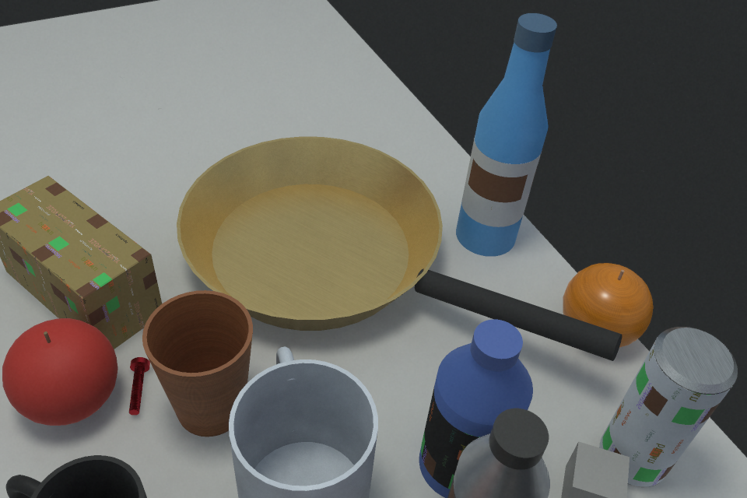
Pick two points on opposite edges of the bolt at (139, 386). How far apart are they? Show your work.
Physical size ~ 4.5 cm
Opposite edges: (139, 413), (140, 357)
Size in pixels = sqrt((140 - 139)**2 + (413 - 357)**2) = 56 px
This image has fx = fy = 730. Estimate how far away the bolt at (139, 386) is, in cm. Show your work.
Distance = focal length * physical size / size in pixels = 730 * 4.5 / 56 = 58.7 cm
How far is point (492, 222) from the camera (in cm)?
67.9
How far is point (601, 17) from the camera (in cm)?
233.7
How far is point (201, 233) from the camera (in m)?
0.682
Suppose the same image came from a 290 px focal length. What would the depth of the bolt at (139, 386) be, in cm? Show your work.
Distance = focal length * physical size / size in pixels = 290 * 4.5 / 56 = 23.3 cm
